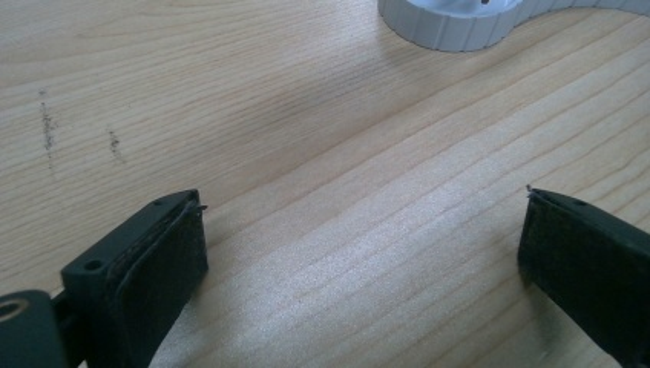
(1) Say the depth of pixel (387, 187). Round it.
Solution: 11 cm
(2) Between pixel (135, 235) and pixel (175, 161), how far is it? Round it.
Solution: 6 cm
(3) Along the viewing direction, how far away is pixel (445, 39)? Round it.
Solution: 13 cm
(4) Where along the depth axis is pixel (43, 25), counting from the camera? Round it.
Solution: 14 cm
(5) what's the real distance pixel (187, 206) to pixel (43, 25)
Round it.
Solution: 14 cm
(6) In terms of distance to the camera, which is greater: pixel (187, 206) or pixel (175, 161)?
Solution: Pixel (175, 161)
